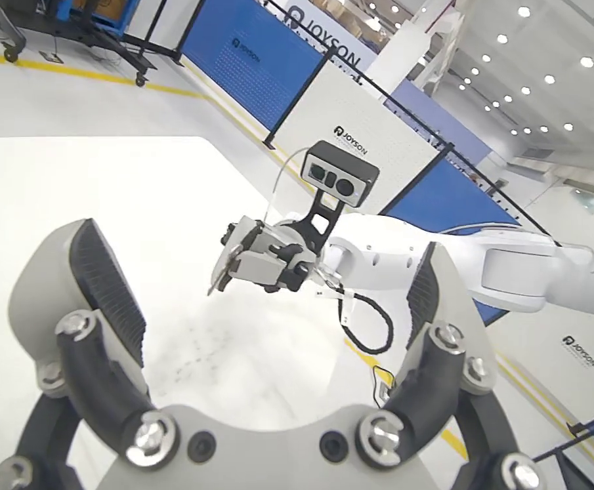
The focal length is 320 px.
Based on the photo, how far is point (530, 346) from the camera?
321.3 cm

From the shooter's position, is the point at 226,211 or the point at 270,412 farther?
the point at 226,211

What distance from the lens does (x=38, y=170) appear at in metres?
0.398

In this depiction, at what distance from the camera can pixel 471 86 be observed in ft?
20.186

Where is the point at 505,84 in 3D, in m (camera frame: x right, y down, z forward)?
(3.936, -3.015, 5.846)

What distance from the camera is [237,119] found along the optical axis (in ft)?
11.372

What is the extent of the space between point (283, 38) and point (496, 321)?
141.52 inches

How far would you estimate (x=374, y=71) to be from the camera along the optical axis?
186.73 inches

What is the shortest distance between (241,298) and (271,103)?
10.618ft

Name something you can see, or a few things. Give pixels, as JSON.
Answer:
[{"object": "thin metal key", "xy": [218, 281]}]

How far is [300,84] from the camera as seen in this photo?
316.4 centimetres

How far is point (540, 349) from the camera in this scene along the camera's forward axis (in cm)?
318.2

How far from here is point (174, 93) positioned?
2775 mm

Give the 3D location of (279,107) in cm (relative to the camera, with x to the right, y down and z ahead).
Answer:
(-18.1, -148.5, 330.3)

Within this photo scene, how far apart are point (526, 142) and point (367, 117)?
16.250ft

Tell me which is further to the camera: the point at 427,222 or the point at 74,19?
the point at 427,222

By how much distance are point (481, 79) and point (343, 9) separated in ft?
9.853

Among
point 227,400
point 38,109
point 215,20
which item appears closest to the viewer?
point 227,400
